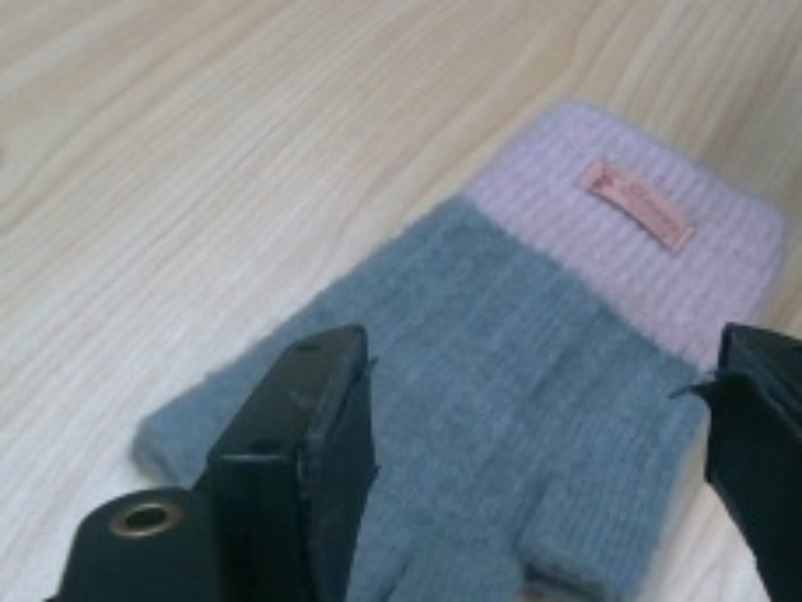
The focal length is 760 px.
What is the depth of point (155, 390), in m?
0.193
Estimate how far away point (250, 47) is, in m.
0.256
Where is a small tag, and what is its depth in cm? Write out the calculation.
Pixel: (621, 187)
Edges: (592, 168), (688, 238)
Apparent span = √((688 − 592)² + (238 − 168)²) = 119 px
Real span ≈ 3.1 cm
Distance from the camera = focal length × real span / apparent span = 760 × 3.1 / 119 = 19.8 cm
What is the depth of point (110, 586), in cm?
6.4
